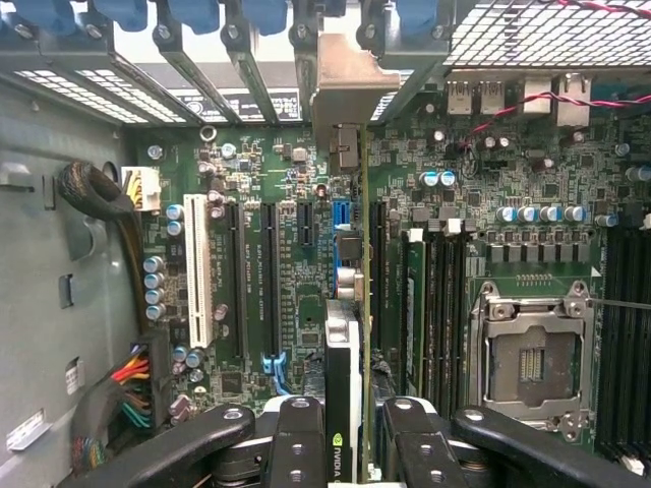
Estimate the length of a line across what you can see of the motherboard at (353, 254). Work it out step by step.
Physical size ≈ 27.5 cm
Edges: (144, 234), (604, 279)
Size in the image = √((604 − 144)² + (279 − 234)²) = 462 px
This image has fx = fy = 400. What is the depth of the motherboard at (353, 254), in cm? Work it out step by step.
Distance from the camera = focal length × physical size / size in the image = 400 × 27.5 / 462 = 23.8 cm
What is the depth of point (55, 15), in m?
0.108
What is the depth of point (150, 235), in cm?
23.0
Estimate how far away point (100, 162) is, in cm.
20.1
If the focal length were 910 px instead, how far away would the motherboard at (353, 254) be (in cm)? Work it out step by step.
Distance from the camera = focal length × physical size / size in the image = 910 × 27.5 / 462 = 54.2 cm
